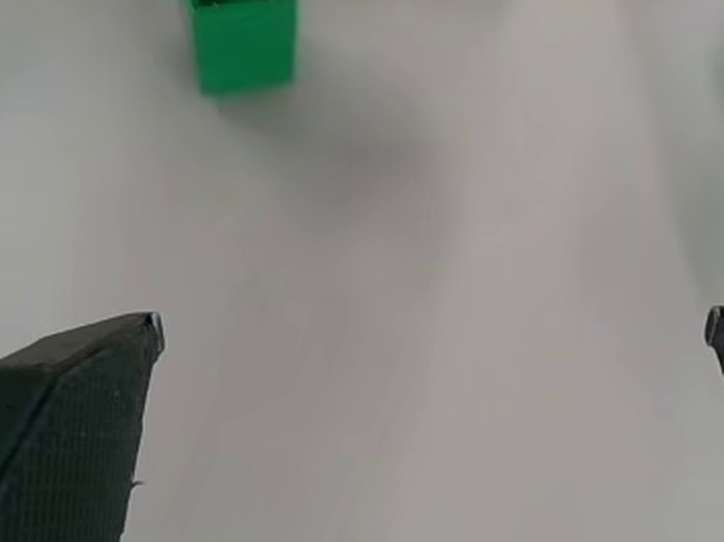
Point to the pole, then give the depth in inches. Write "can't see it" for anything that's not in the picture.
can't see it

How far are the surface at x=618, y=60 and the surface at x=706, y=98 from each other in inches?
1.4in

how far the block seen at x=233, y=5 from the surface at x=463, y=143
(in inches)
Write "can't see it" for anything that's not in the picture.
3.4in

